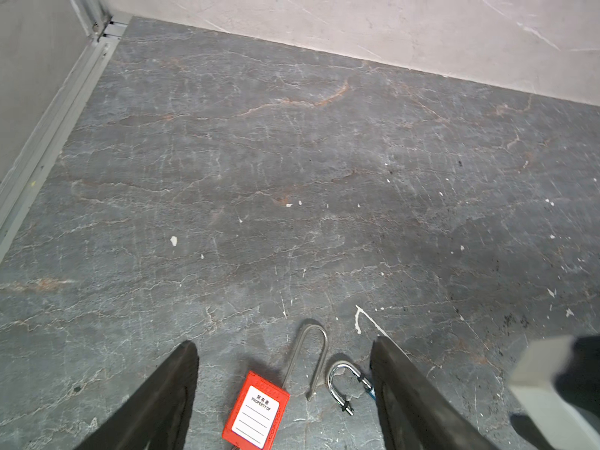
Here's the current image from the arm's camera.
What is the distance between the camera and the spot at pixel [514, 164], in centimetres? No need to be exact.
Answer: Close to 39 cm.
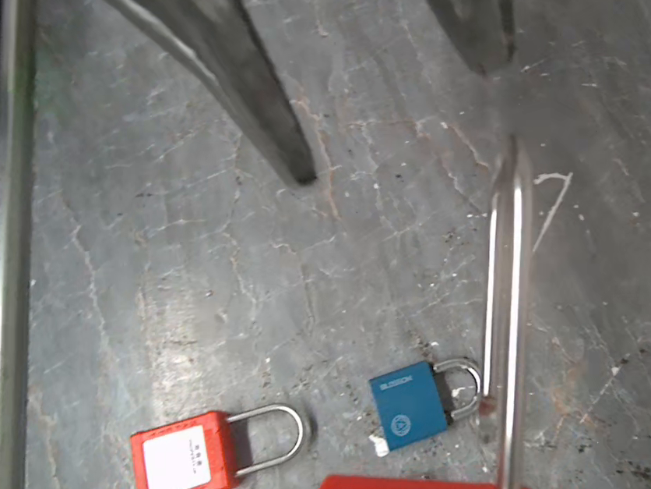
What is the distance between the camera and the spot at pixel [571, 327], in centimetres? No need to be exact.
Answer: Close to 29 cm.
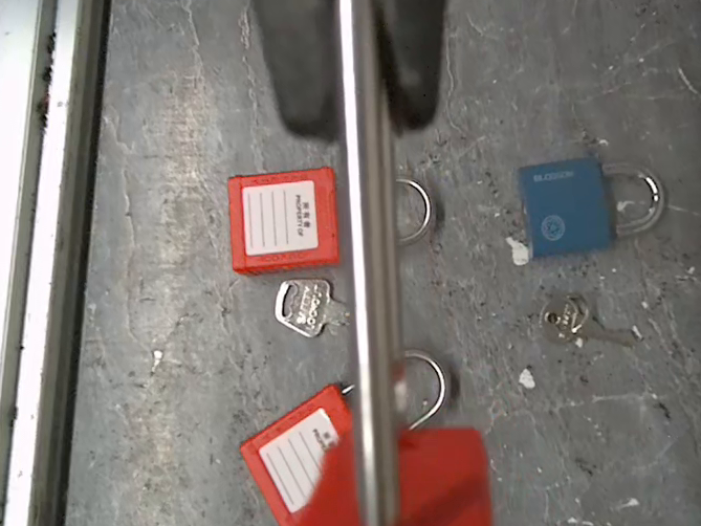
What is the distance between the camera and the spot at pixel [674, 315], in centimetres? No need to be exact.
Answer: Close to 30 cm.
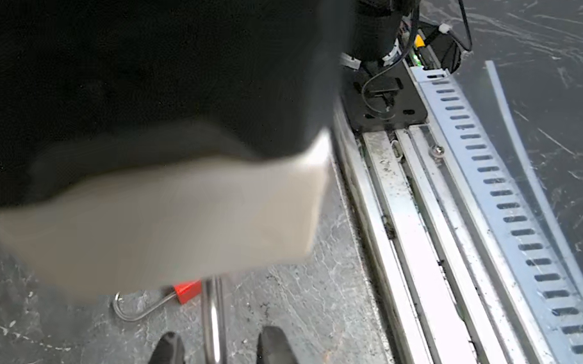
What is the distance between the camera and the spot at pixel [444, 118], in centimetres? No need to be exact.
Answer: Close to 43 cm.
